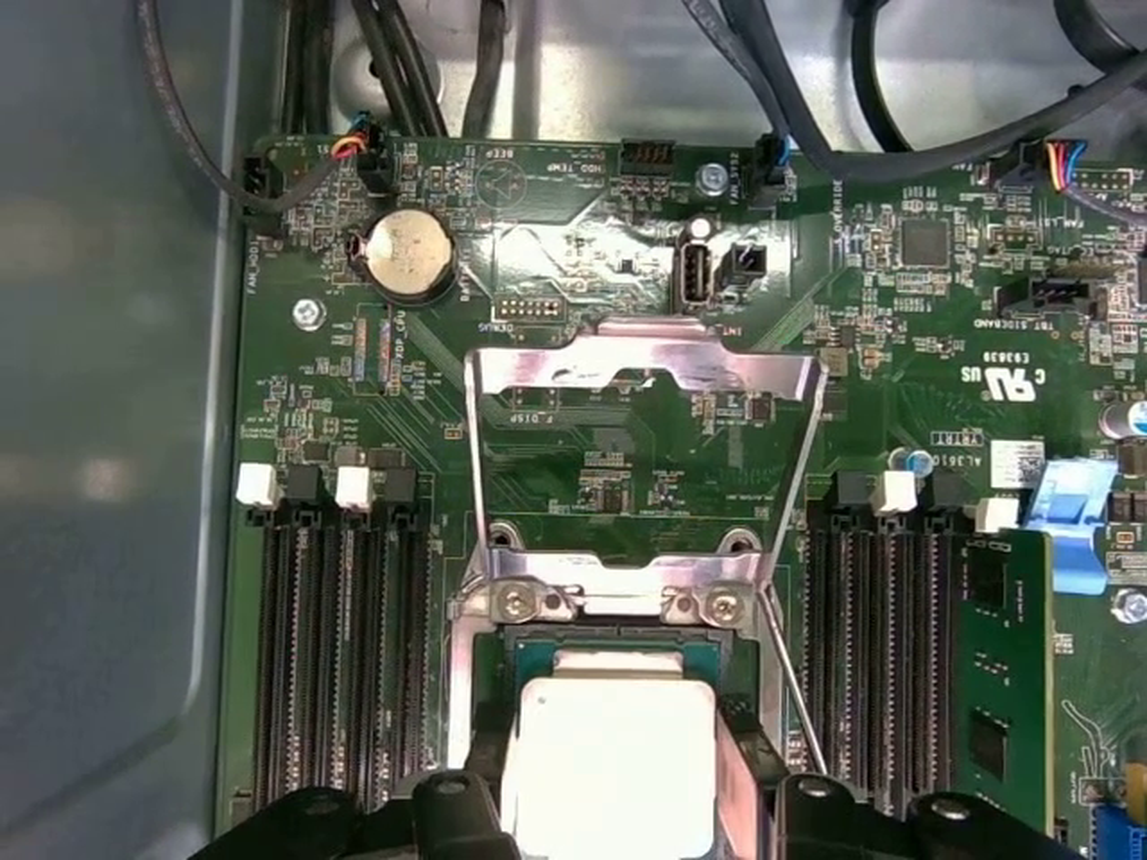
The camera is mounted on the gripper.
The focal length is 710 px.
Would panning the wrist camera slightly left bring the chip seen at <922, 233> nearer the image centre?
Answer: No
If the image is split into two equal columns numbered 0 and 1 from the left, which holds the chip seen at <922, 233>, column 0 or column 1?
Answer: Column 1
